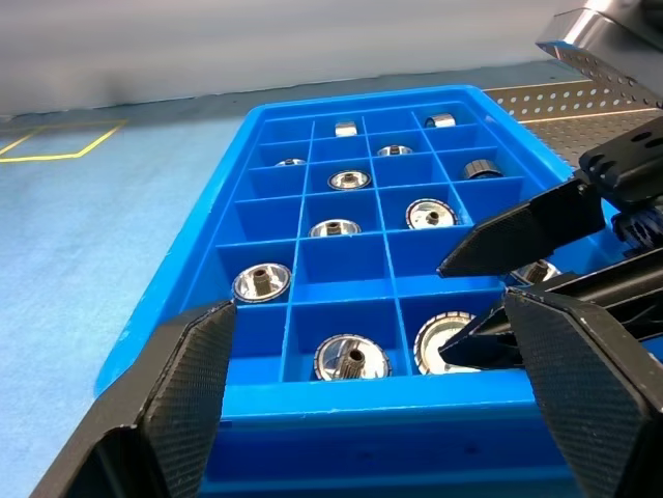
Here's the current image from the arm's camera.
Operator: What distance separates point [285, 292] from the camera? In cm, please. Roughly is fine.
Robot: 21 centimeters.
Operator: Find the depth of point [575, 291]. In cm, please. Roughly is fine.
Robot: 12 centimeters.
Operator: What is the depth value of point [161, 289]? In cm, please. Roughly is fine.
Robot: 17 centimeters.
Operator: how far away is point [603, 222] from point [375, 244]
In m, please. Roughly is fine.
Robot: 0.11 meters.
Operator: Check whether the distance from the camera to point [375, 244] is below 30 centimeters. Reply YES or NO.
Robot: YES.
